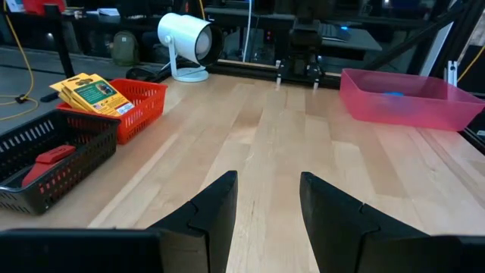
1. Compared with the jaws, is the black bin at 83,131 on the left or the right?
Easy: left.
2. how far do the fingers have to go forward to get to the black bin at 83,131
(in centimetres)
25.8 cm in the pointing direction.
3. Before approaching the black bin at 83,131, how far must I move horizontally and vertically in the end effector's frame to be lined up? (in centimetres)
Go 25.8 cm to the left and 6.1 cm down.
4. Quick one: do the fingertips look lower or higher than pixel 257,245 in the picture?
The fingertips are higher in the picture.
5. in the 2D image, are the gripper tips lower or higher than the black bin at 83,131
The gripper tips are lower in the 2D image.
